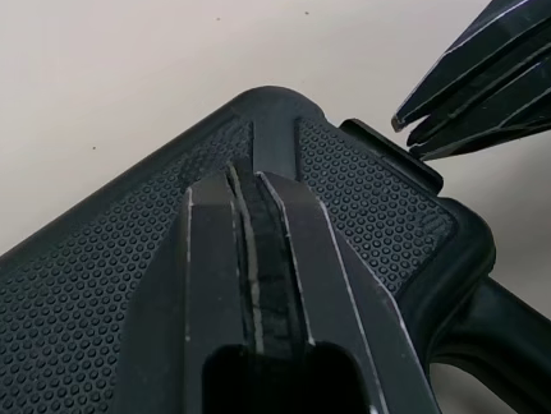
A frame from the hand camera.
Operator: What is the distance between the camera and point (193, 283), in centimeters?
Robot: 6.1 cm or so.
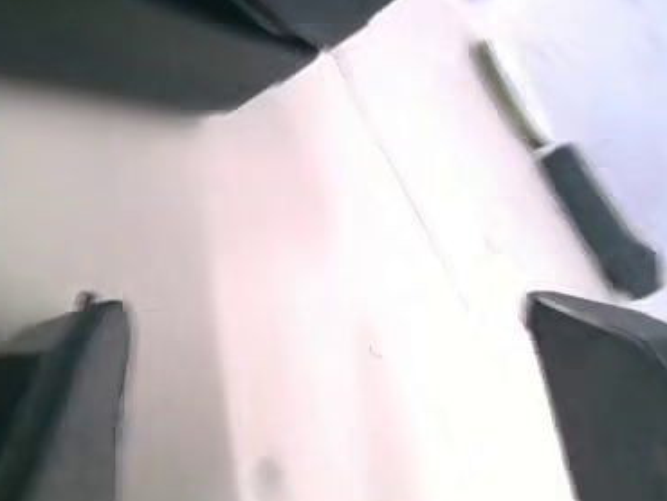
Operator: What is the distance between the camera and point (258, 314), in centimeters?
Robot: 13.4 cm or so.
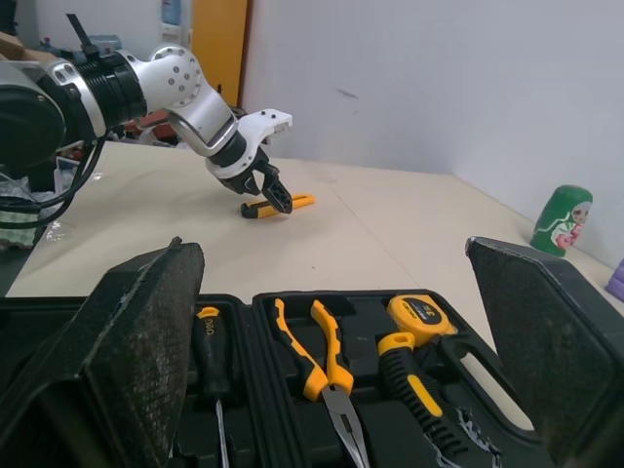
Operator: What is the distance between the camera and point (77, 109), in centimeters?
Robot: 30.9 cm or so.
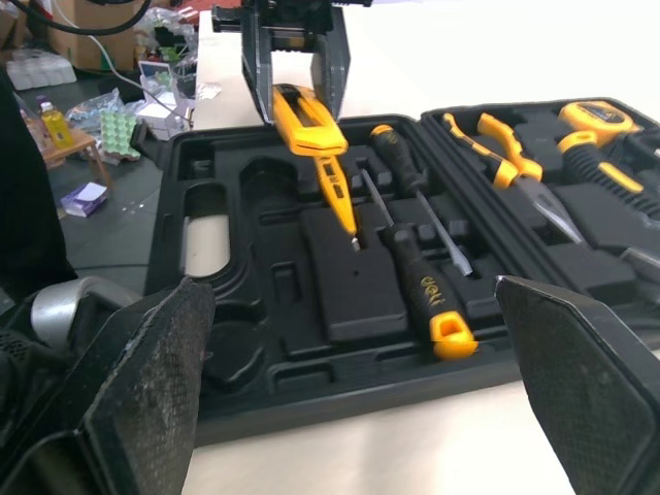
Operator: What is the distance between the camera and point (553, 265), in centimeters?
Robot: 20.8 cm or so.
